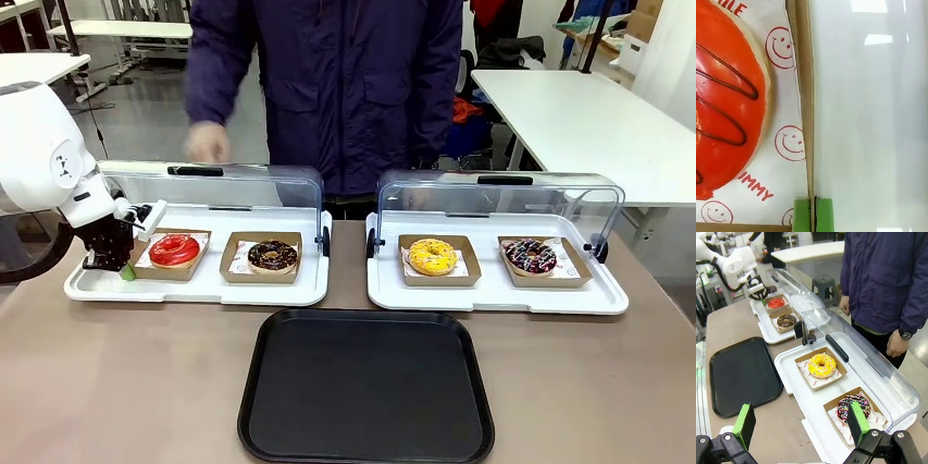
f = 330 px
For the surface at x=769, y=177 versus the surface at x=735, y=122, the deeper object is the surface at x=769, y=177.
The segment joining the surface at x=735, y=122 and the surface at x=769, y=177 has a length of 0.05 m.
Seen from the camera, the surface at x=713, y=130 lies at a depth of 0.12 m.
Of the surface at x=784, y=194 and the surface at x=697, y=145, the one in front from the camera's view is the surface at x=697, y=145.
Relative to the camera, the surface at x=786, y=183 sits at a depth of 0.16 m.
In this image, the depth of the surface at x=784, y=102 is roughly 0.14 m.
